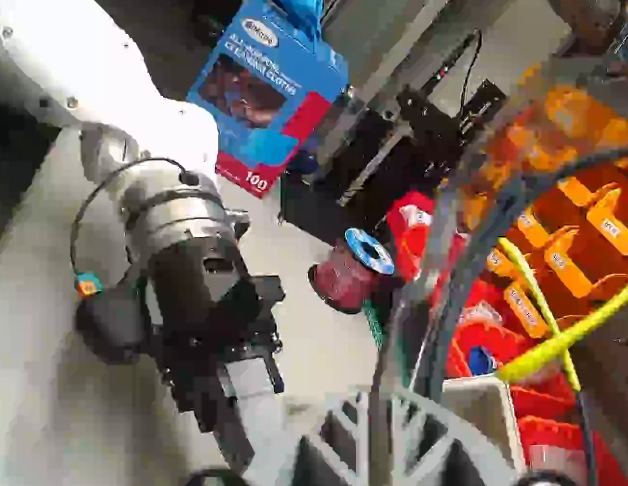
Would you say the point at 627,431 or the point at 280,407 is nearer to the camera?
the point at 280,407

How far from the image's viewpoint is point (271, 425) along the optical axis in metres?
0.273

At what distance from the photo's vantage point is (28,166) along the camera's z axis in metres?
1.821

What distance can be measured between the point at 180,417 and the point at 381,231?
21.71 inches

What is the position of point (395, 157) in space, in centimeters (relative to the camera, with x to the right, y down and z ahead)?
(15.3, -16.9, 90.4)

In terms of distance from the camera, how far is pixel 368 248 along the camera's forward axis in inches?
26.76

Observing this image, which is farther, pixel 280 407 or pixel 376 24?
pixel 376 24

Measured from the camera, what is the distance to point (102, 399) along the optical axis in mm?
365

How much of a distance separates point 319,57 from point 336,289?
0.329 m

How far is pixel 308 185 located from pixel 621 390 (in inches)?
24.94

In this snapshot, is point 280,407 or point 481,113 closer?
point 280,407

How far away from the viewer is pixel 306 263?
71.3 cm

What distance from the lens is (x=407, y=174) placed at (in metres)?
0.859

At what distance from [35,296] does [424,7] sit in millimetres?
1243

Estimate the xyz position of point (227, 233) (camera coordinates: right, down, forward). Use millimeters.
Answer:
(-62, -7, 337)

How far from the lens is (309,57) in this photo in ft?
2.175

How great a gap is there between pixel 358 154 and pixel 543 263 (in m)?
0.419

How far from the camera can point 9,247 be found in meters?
0.420

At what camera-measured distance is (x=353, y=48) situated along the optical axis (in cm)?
161.2

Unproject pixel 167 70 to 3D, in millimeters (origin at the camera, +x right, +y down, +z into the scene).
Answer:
(-878, -1018, 2824)

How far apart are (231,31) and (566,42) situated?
1.991 feet

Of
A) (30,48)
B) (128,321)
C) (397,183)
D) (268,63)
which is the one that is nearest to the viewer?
(128,321)

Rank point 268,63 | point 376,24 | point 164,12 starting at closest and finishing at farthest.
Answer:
point 268,63
point 376,24
point 164,12
